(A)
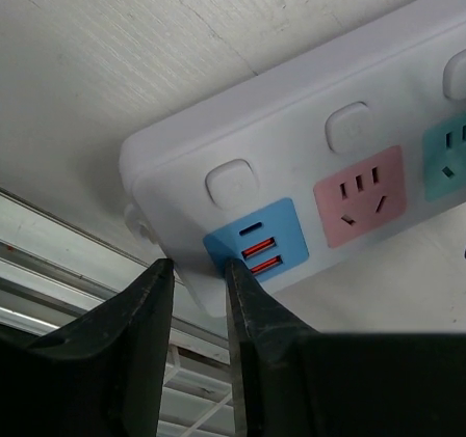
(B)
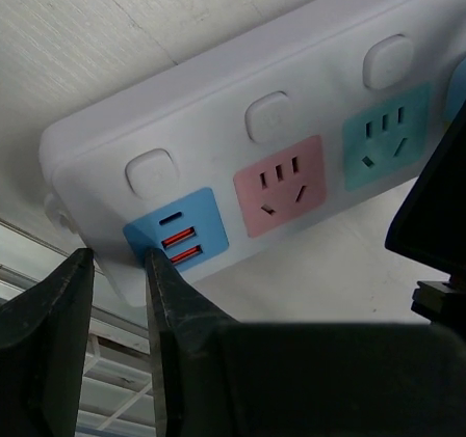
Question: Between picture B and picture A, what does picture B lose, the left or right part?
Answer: left

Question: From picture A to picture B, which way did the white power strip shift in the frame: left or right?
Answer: left

